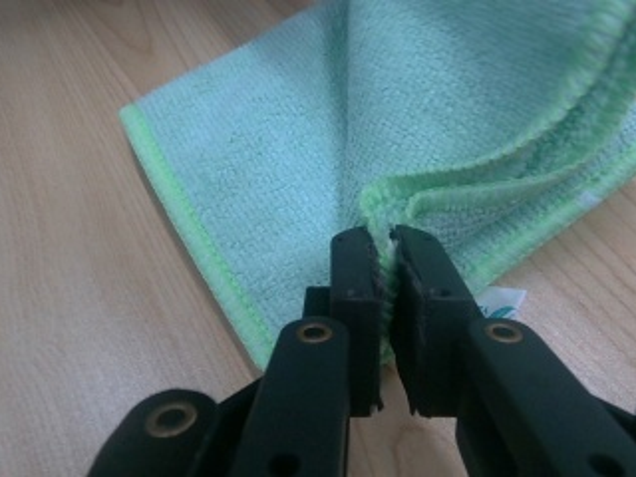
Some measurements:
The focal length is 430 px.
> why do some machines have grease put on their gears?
grease cuts down friction and wear where the teeth rub together.
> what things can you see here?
a blue-green cloth with a bright green edge, a black gripper and a wood-grain surface.
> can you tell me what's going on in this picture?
a black two-fingered gripper is pinching the edge of a folded cloth that's lying on a light wood-grain surface.
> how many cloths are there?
just one
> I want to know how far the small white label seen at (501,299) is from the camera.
about 100 mm
